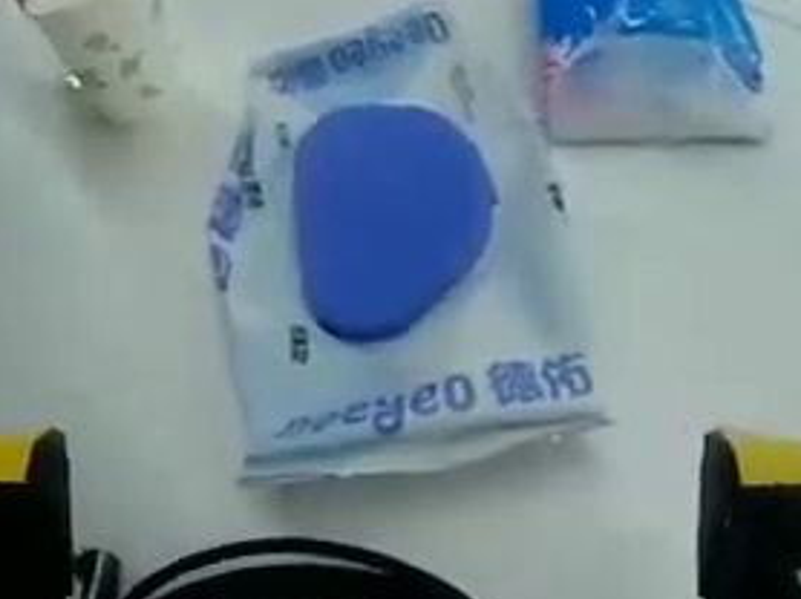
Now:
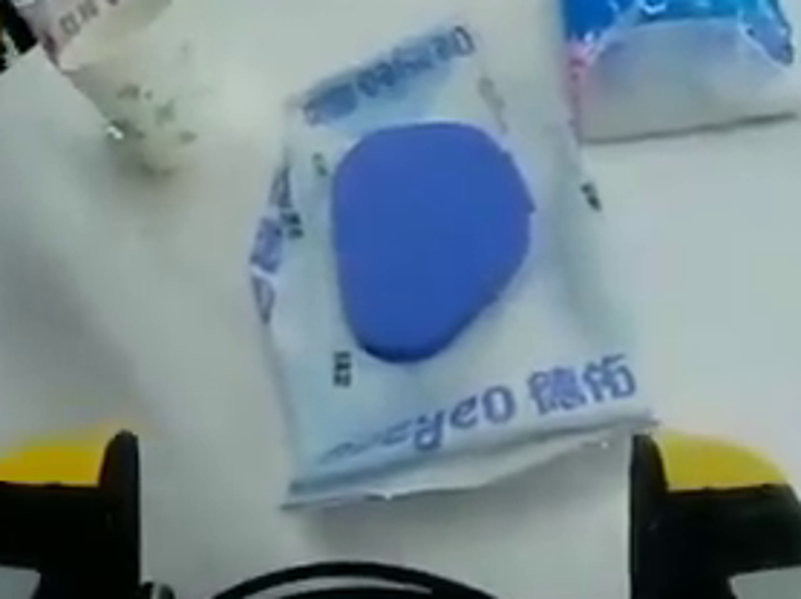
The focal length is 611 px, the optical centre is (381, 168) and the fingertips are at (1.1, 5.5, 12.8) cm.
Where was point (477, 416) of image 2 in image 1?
[438, 403]
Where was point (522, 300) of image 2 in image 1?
[483, 292]
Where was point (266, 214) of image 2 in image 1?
[225, 180]
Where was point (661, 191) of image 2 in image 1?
[624, 199]
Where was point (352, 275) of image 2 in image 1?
[313, 250]
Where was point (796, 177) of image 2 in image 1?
[753, 200]
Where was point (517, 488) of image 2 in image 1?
[472, 475]
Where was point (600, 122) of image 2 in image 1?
[570, 125]
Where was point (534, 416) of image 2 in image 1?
[493, 406]
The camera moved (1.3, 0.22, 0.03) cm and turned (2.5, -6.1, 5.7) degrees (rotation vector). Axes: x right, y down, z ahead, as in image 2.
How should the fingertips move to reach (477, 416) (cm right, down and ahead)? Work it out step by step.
Same point in image 1: (438, 403)
Lens distortion: large, but it mostly cancels out here
With the camera's turn undone = (438, 403) rotated by (-2.5, 6.1, -5.7) degrees = (532, 428)
Disparity in x = 532 - 477 = 55 px
Pixels from centre = 532 - 381 = 151 px
Depth = (focal length × move right - pixels from centre × move ahead) / disparity = (611 × 1.3 - 151 × 0.03) / 55 = (794.3 - 4.53) / 55 = 789.77 / 55 = 14.4 cm
Right of the camera ≈ 2.4 cm
Down from the camera ≈ 6.2 cm
Offset = (right, down, depth) - fingertips = (2.4, 6.2, 14.4) - (1.1, 5.5, 12.8) = (1.3, 0.7, 1.6) cm
Between the fingers? no
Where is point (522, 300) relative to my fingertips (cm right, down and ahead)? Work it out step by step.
Same point in image 1: (483, 292)
Lens distortion: small
With the camera's turn undone = (483, 292) rotated by (-2.5, 6.1, -5.7) degrees = (566, 309)
Disparity in x = 566 - 522 = 44 px
Pixels from centre = 566 - 381 = 185 px
Depth = (focal length × move right - pixels from centre × move ahead) / disparity = (611 × 1.3 - 185 × 0.03) / 44 = (794.3 - 5.55) / 44 = 788.75 / 44 = 17.9 cm
Right of the camera ≈ 4.3 cm
Down from the camera ≈ 4.0 cm
Offset = (right, down, depth) - fingertips = (4.3, 4.0, 17.9) - (1.1, 5.5, 12.8) = (3.2, -1.5, 5.1) cm
Between the fingers? no
